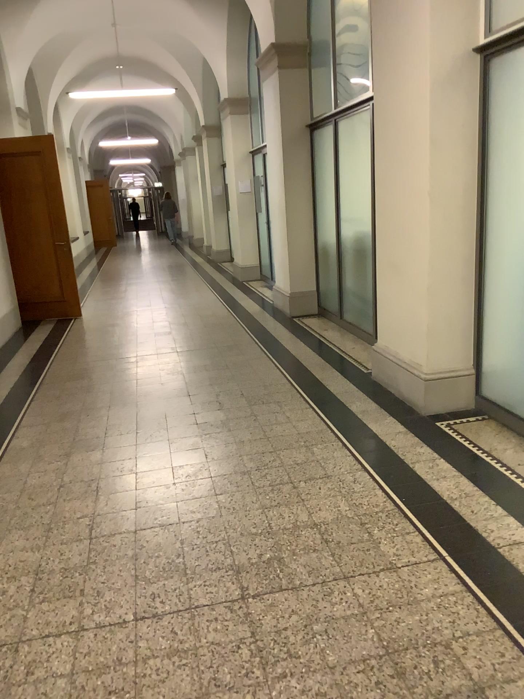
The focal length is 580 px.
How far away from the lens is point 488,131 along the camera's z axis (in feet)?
11.4

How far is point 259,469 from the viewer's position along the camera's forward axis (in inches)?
126

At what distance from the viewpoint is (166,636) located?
6.63 feet

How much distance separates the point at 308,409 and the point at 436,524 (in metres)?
1.56

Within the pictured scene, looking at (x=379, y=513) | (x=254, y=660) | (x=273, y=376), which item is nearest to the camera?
(x=254, y=660)

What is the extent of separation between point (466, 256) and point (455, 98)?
0.94 metres

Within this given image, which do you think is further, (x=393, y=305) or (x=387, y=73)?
(x=393, y=305)

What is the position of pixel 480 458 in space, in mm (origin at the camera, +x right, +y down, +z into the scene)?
(1165, 596, 3117)

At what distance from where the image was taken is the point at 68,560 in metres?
2.49

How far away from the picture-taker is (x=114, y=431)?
12.7 ft

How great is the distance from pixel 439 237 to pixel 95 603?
2.73 meters

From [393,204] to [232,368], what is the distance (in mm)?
1933

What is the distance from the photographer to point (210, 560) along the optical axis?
2.42 m

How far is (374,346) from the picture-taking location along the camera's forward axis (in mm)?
4676

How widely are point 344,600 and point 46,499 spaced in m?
1.68

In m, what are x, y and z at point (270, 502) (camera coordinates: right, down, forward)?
(0.03, 0.76, 2.84)

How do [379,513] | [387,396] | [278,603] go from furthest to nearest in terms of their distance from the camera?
1. [387,396]
2. [379,513]
3. [278,603]

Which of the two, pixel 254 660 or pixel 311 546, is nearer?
pixel 254 660

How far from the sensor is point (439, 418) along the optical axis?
147 inches

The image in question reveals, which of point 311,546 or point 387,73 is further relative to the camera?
point 387,73

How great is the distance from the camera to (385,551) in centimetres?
240

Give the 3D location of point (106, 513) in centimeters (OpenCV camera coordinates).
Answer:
(-76, 81, 283)

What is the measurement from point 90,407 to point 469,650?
3207 millimetres
